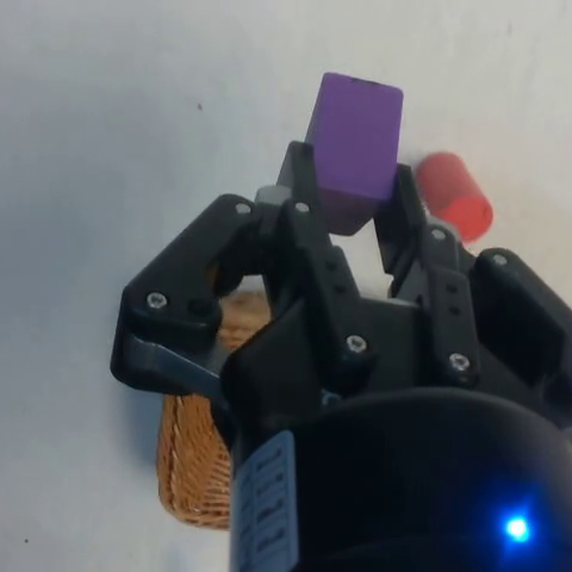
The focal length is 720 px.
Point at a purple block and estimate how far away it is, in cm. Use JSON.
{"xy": [347, 161], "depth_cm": 22.1}
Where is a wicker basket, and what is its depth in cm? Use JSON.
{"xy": [193, 458], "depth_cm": 50.9}
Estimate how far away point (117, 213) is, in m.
0.449
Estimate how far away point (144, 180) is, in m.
0.437
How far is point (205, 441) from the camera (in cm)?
52.5
